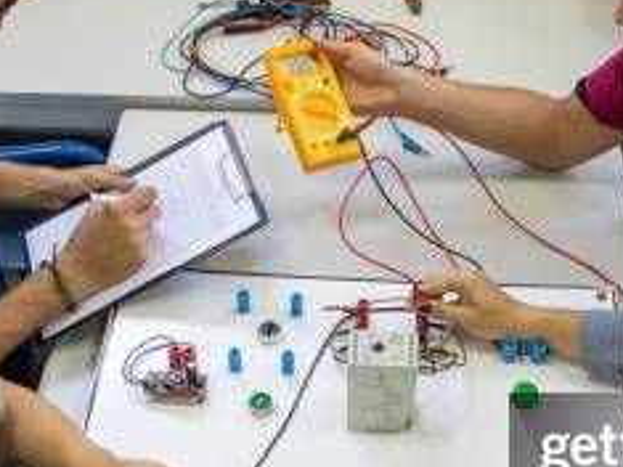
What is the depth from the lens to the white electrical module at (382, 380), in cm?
134.0
